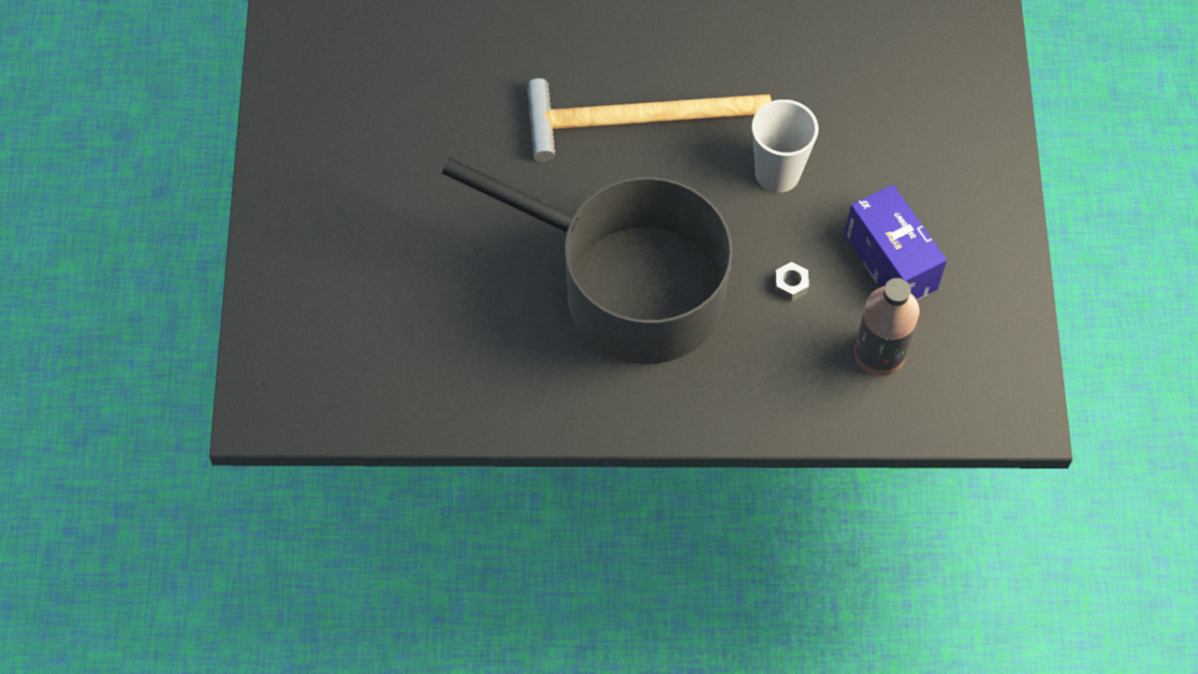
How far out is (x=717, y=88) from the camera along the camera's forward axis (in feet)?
9.424

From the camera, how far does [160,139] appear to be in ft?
11.597

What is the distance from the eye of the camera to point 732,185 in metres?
2.805

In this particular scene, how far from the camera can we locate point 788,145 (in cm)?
280.1

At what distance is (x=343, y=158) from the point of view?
2.814 metres

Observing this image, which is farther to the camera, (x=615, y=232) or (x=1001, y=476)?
(x=1001, y=476)

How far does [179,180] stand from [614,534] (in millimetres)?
916

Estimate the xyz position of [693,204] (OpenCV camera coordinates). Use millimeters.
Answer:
(116, -162, 2687)

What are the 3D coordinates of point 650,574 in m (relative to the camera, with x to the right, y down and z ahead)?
(0.074, 0.346, 3.205)

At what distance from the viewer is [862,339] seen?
264.0 cm

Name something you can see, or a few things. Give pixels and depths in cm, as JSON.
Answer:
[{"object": "bottle", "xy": [886, 329], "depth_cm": 258.1}, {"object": "box", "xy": [894, 242], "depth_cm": 268.2}]

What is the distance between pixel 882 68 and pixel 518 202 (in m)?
0.563

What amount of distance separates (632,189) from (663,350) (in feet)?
0.665

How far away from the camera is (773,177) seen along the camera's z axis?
2762 millimetres

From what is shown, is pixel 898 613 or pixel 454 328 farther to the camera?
pixel 898 613

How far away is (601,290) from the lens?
107.37 inches

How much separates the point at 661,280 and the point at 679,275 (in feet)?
0.080

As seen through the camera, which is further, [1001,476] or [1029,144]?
[1001,476]
